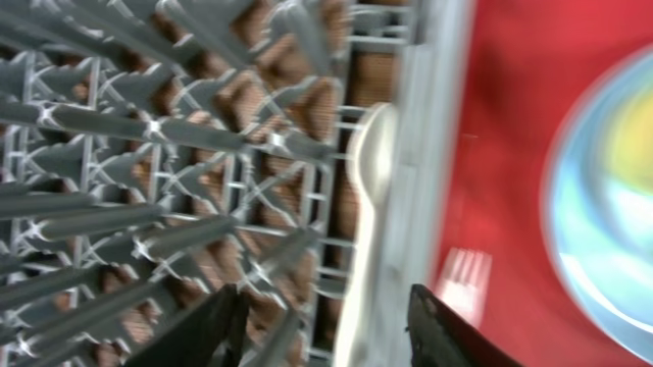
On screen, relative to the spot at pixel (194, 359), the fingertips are higher.
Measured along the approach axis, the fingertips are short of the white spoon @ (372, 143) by 97 millimeters.
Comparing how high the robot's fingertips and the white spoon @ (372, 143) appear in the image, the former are lower.
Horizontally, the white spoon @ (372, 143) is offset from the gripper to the right.
